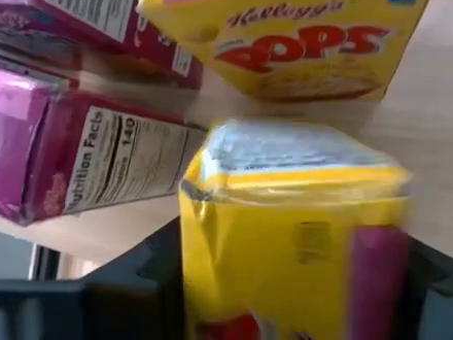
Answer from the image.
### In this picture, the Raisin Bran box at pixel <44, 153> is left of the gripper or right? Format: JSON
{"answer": "left"}

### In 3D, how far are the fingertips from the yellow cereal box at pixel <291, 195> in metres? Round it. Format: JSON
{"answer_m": 0.05}

